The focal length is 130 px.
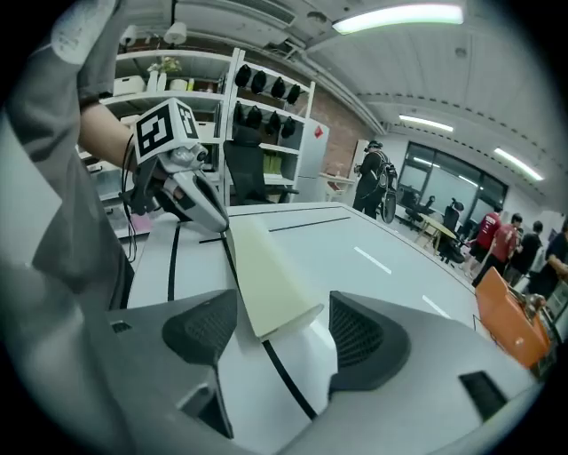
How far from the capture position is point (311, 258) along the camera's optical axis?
202 millimetres

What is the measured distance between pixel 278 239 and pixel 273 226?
0.151ft

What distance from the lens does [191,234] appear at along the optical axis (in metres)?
0.200

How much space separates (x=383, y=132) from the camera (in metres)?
3.105

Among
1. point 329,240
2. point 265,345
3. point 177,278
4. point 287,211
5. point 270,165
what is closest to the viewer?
point 265,345

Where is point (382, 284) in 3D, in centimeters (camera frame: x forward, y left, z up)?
(16.7, -15.1, -8.9)

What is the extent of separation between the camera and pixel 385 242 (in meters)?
0.287

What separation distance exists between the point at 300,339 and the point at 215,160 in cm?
179.9

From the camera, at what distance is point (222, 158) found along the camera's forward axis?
1.187m

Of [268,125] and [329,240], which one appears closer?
[329,240]

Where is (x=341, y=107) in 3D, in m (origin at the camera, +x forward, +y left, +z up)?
(2.356, -1.349, 2.748)

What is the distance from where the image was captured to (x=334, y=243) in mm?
250

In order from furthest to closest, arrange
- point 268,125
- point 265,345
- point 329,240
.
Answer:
point 268,125
point 329,240
point 265,345

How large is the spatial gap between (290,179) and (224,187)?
37.69 inches

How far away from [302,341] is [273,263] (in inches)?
3.19

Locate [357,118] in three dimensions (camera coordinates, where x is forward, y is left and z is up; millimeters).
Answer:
(2750, -1995, 2902)

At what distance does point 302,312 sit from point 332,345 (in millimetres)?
51

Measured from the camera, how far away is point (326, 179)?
7.959 feet

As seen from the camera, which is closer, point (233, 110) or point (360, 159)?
point (233, 110)

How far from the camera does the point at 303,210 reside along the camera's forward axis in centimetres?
37.3

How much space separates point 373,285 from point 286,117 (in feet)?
5.946

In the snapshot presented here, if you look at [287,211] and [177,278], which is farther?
[287,211]

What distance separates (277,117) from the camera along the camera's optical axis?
3.928 ft
